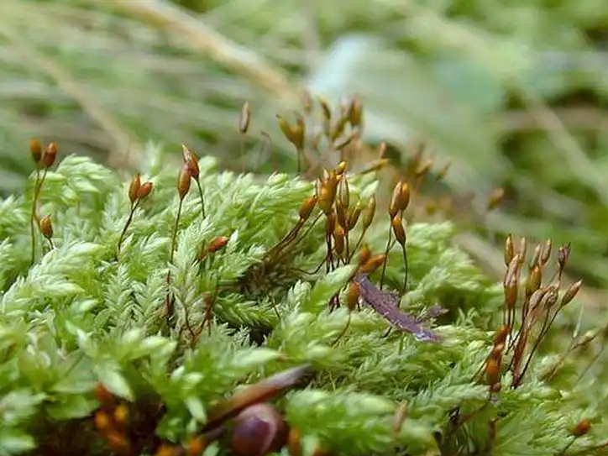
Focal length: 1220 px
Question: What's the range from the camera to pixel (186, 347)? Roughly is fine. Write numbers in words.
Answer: six inches

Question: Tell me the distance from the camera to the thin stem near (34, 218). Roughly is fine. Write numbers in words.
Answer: seven inches

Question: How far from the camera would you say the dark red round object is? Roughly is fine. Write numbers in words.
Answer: six inches

